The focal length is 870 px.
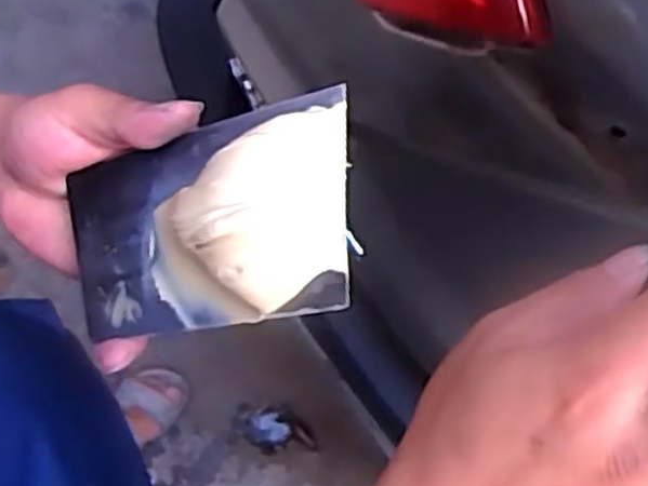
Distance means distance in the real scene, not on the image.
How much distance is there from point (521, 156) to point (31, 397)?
9.52 inches

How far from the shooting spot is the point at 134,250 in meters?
0.342

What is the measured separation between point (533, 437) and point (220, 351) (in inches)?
47.69

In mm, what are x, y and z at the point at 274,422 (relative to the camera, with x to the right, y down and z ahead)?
(-81, 292, 1402)

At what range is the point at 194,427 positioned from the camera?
140.8 centimetres

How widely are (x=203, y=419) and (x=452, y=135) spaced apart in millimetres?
1063

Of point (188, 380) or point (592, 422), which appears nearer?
point (592, 422)

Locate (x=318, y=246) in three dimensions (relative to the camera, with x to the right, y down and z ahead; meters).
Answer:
(-0.002, 0.001, 0.290)

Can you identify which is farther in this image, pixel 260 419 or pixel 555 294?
pixel 260 419

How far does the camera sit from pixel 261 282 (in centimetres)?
29.3

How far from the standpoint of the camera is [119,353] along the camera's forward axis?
0.338 meters

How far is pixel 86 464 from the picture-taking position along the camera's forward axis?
1.287ft

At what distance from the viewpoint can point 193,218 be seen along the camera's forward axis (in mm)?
296

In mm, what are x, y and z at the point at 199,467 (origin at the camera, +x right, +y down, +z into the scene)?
(-200, 360, 1381)

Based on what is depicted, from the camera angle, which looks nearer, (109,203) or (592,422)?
(592,422)

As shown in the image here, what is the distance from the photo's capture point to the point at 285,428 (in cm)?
140.2

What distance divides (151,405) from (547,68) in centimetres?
113.2

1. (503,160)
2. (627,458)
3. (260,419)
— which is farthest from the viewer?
(260,419)

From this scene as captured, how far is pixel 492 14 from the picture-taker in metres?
0.346

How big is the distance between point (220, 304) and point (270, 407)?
3.697ft

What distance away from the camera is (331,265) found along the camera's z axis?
29.1 centimetres

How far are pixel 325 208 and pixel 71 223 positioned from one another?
0.135 meters

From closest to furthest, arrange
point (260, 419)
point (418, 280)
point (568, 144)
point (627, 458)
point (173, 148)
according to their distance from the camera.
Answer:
point (627, 458) < point (173, 148) < point (568, 144) < point (418, 280) < point (260, 419)
